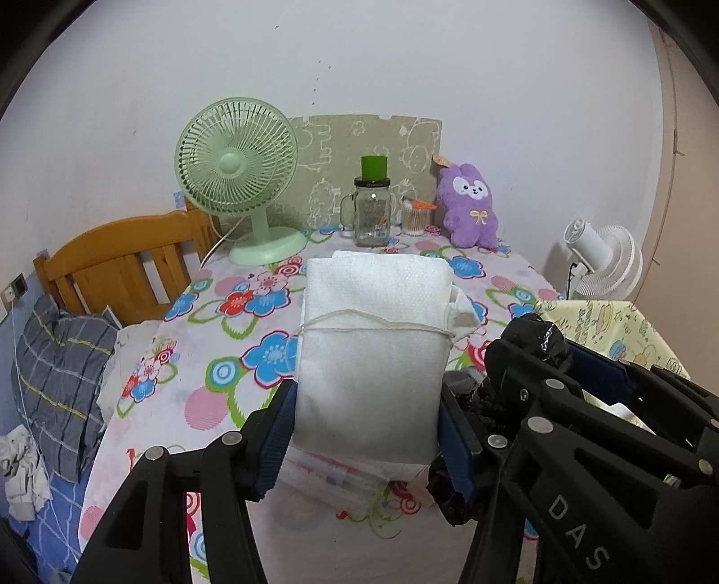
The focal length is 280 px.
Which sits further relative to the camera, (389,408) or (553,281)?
(553,281)

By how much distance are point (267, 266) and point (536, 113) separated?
31.91 inches

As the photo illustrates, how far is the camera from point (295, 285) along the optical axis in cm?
44.9

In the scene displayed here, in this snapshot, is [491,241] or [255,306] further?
[491,241]

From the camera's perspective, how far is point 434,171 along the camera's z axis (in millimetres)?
609

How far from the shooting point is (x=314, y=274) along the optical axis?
0.118 metres

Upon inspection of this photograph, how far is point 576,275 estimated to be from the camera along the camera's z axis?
645 millimetres

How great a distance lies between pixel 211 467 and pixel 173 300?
0.845m

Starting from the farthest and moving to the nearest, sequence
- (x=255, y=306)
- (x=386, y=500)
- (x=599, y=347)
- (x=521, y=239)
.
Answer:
(x=521, y=239)
(x=255, y=306)
(x=599, y=347)
(x=386, y=500)

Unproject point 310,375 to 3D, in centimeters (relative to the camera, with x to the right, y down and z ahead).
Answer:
(-2.2, 2.6, 11.3)

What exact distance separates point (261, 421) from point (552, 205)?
3.087 ft

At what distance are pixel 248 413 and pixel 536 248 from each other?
0.912 m

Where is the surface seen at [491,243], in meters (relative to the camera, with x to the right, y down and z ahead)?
(0.294, -0.160, 0.570)

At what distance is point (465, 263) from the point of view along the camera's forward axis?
20.24 inches

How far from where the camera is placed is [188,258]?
0.659 m

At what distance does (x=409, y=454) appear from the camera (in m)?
0.098

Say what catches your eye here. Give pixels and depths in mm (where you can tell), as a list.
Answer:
- flowered table [252,314]: 387 mm
- white cloth pouch [372,341]: 107 mm
- wooden headboard [121,269]

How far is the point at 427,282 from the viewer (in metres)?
0.106
